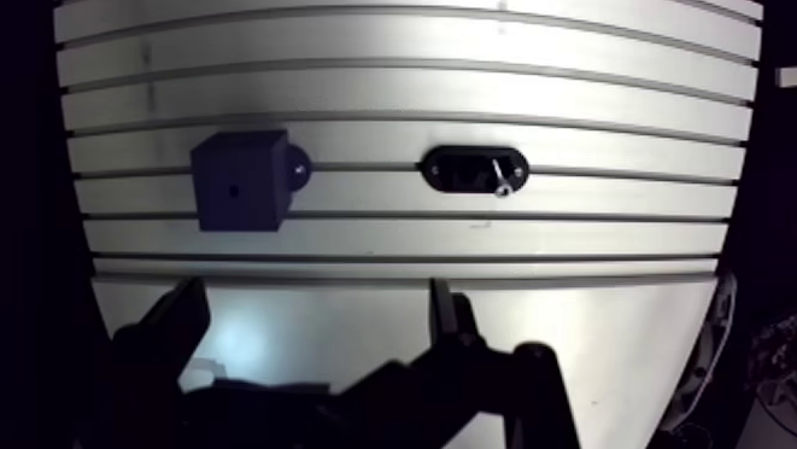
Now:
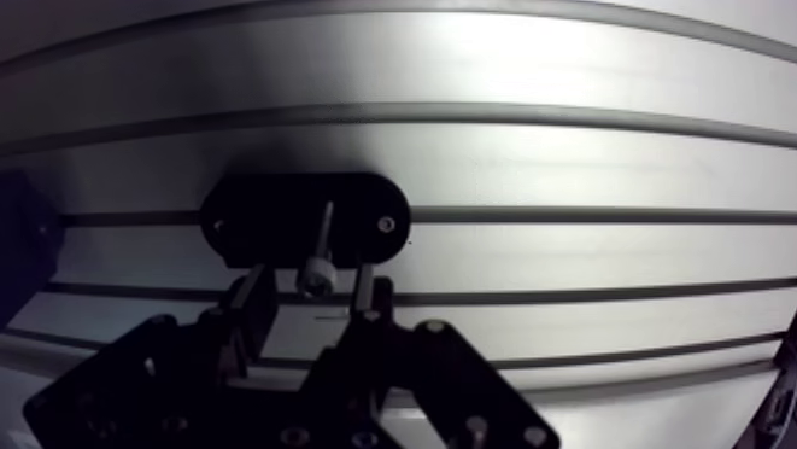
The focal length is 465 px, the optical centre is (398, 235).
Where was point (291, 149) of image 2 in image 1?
[473, 133]
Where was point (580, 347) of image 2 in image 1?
[601, 249]
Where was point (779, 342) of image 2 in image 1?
[716, 261]
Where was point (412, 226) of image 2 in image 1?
[529, 174]
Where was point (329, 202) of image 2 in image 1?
[494, 160]
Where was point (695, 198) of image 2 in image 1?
[656, 167]
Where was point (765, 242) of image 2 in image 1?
[697, 193]
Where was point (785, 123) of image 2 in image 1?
[704, 129]
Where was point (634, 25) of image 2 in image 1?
[627, 84]
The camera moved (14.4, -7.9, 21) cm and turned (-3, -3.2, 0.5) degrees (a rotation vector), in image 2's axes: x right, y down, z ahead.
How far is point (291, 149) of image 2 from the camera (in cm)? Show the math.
Same point in image 1: (473, 133)
Lens distortion: small
Corrected for the turn = (473, 133) rotated by (3, 3.2, -0.5) degrees = (500, 105)
Disparity in x = 500 - 291 = 209 px
Pixels from centre = 500 - 398 = 102 px
Depth = (focal length * move right - pixels from centre * move ahead) / disparity = (465 * 14.4 - 102 * 21) / 209 = (6696 - 2142) / 209 = 4554 / 209 = 21.8 cm
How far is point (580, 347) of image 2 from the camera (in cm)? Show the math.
Same point in image 1: (601, 249)
Lens distortion: too large to triangulate
Estimated depth ≈ 26.0 cm
